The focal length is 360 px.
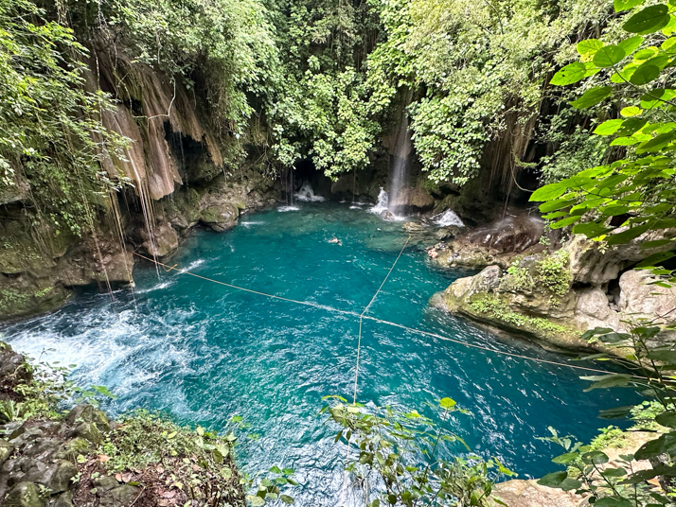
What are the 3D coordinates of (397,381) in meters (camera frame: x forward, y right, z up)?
(5.45, 0.93, -2.03)

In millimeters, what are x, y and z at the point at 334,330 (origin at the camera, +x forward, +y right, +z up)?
(6691, -62, -1502)

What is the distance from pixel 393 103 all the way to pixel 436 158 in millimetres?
3567

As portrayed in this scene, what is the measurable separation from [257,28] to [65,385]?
358 inches

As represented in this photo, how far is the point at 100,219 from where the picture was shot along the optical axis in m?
7.17

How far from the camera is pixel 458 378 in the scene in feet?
18.2

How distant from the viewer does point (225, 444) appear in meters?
2.76

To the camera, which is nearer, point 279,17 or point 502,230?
point 502,230

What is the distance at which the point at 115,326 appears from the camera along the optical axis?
6351mm

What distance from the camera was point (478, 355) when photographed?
20.0 ft

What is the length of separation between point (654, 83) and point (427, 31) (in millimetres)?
6017

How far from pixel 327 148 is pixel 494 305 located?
868 cm

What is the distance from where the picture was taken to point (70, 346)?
224 inches

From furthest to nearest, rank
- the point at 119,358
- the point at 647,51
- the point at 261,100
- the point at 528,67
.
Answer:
the point at 261,100, the point at 528,67, the point at 119,358, the point at 647,51

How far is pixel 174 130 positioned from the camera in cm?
854

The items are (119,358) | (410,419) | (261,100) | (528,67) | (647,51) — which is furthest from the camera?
(261,100)

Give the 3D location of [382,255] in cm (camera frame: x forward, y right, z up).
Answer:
(1016, 129, -12)

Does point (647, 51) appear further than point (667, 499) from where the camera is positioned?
No

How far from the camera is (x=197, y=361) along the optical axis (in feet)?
18.7

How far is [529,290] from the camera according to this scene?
6.73 m

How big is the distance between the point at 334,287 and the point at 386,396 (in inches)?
142

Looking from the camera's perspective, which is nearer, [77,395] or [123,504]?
[123,504]

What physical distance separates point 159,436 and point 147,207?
5867mm
